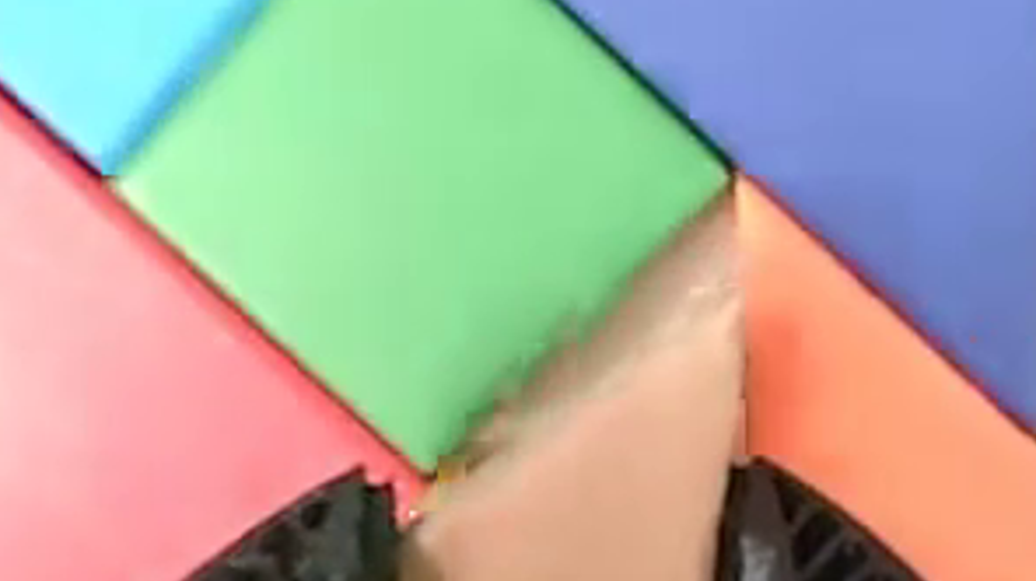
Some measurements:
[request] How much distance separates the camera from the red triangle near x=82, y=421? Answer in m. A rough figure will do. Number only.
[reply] 0.14
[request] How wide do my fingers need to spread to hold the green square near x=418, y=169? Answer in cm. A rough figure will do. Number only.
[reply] 4
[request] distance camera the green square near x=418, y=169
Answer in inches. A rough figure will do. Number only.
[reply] 5
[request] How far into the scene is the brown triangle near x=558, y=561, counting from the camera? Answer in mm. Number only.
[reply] 123
